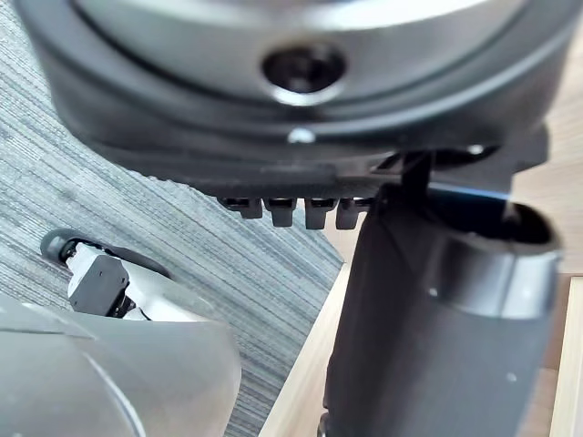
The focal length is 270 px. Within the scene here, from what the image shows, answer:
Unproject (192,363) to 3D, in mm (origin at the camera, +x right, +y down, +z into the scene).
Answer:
(-65, 76, 161)

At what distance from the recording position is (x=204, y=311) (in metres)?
0.273

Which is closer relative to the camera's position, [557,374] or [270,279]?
[557,374]

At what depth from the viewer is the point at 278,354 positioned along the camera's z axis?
626 millimetres

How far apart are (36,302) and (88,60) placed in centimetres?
56.6

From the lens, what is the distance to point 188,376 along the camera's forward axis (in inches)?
5.86

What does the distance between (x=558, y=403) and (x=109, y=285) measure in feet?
1.543

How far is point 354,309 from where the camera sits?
0.060m

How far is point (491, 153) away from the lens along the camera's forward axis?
0.049 metres

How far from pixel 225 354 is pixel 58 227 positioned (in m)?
0.434

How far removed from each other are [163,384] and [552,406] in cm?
35.3

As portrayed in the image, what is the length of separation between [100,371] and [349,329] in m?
0.098

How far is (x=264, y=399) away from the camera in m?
0.601

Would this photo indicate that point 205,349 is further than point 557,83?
Yes

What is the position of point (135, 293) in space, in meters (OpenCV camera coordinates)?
(-0.165, 0.058, 0.269)

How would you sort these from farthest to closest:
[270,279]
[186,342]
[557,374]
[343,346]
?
[270,279] → [557,374] → [186,342] → [343,346]

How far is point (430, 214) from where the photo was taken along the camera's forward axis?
0.047m

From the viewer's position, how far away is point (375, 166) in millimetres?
57

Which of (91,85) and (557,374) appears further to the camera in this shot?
(557,374)

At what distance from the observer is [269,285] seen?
63.1 cm

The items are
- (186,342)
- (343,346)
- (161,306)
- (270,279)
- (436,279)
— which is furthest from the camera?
(270,279)

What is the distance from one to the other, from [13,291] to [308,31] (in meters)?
0.598

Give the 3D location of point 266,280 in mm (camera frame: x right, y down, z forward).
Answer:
(-84, 108, 629)
